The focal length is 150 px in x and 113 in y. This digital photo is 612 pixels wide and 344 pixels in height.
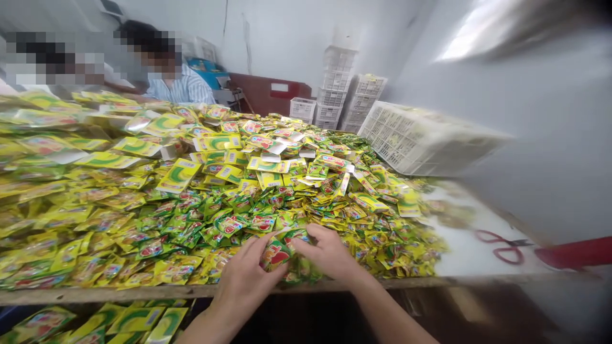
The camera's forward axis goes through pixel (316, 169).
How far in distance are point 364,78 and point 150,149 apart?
8.907 ft

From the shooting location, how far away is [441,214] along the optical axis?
1.851ft

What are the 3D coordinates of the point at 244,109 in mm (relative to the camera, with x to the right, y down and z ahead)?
(-1560, -1733, 3297)

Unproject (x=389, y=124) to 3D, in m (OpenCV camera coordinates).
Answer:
(0.397, -0.318, 0.816)

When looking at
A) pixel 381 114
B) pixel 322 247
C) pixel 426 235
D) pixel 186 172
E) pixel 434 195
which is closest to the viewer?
pixel 322 247

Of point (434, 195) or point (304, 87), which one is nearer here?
point (434, 195)

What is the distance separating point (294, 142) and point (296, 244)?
391 mm

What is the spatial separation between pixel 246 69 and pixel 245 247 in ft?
12.316

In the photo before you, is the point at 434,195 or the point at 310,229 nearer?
the point at 310,229

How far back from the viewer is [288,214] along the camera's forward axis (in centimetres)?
40.4

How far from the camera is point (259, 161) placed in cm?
46.6

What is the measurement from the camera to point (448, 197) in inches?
27.22

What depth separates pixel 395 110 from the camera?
2.593ft

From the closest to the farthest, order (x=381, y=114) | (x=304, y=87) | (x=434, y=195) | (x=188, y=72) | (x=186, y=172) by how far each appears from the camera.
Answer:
1. (x=186, y=172)
2. (x=434, y=195)
3. (x=381, y=114)
4. (x=188, y=72)
5. (x=304, y=87)

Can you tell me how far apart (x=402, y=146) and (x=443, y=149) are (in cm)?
15.8

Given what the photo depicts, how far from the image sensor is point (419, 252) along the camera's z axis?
40.3 cm

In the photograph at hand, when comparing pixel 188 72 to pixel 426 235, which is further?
pixel 188 72

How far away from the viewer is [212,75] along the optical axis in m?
2.392

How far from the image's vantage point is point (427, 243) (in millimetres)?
462

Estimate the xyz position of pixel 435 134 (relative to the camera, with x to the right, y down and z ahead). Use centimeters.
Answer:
(48.1, -18.5, 60.6)

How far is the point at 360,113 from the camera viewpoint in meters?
2.705

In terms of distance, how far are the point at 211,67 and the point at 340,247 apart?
3542 mm

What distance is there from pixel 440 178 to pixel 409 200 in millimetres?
508
